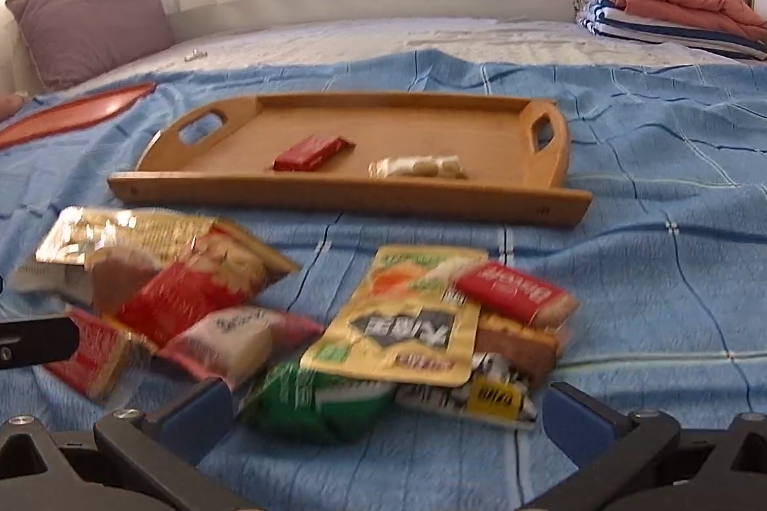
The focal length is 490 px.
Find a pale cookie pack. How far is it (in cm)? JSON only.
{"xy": [418, 168], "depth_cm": 34.1}
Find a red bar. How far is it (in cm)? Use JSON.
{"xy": [312, 152], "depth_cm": 37.7}
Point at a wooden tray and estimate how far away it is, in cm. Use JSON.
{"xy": [242, 188], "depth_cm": 34.0}
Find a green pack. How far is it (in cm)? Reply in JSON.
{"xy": [320, 404], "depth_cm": 16.5}
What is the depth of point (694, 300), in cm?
22.8
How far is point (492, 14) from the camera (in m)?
1.514
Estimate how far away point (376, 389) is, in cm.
16.9
